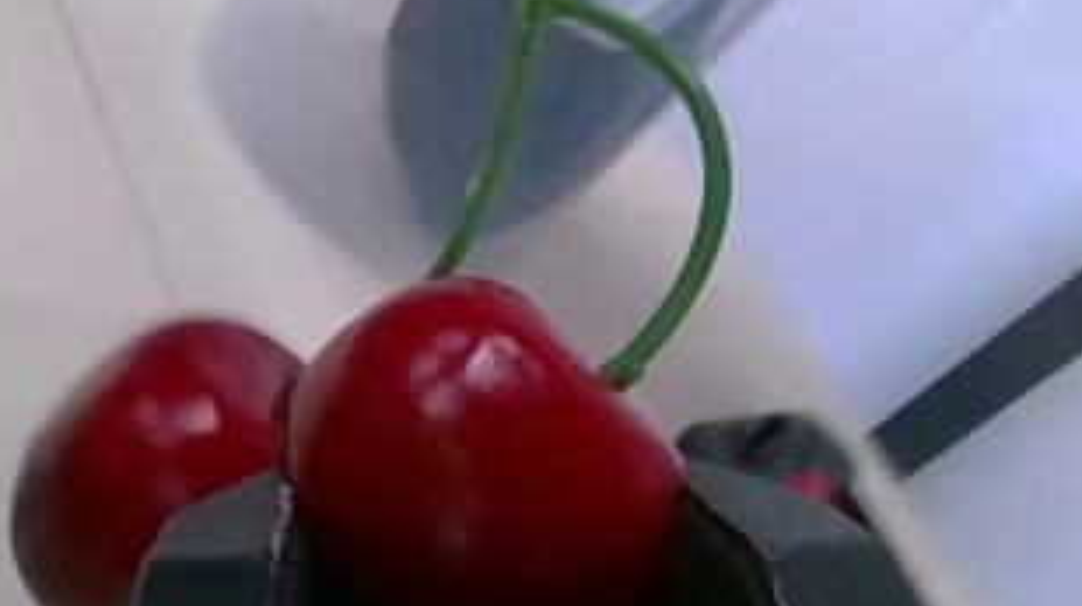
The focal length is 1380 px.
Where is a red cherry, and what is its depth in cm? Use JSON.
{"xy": [169, 418], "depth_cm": 10.5}
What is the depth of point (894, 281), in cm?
80.5
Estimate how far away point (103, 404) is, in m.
0.107
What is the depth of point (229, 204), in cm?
47.5
